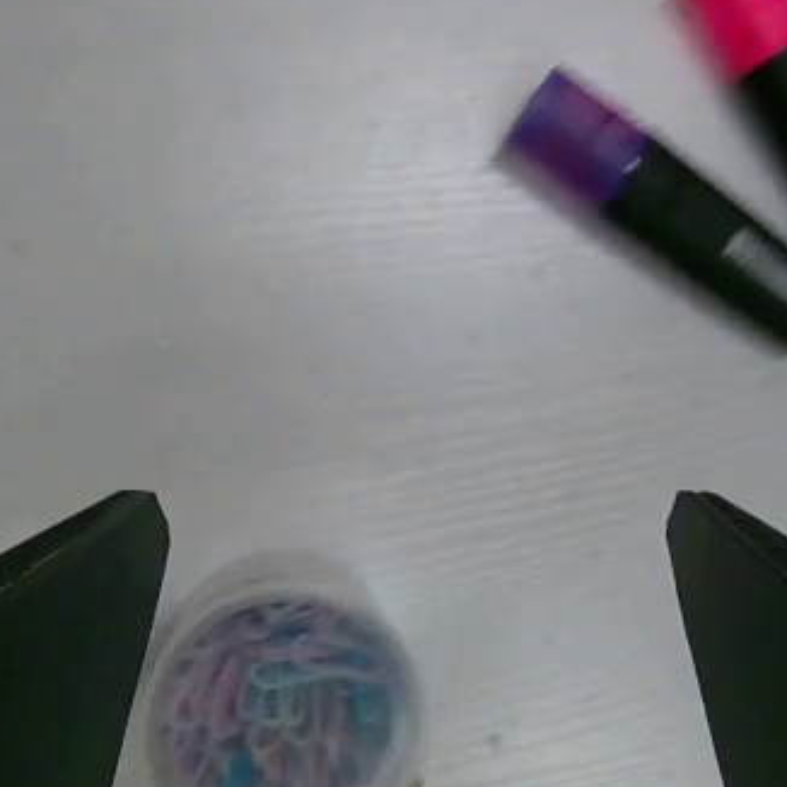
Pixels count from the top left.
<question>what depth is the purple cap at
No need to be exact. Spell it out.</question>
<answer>Ten inches.</answer>
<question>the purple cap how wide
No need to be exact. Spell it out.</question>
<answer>One inch.</answer>
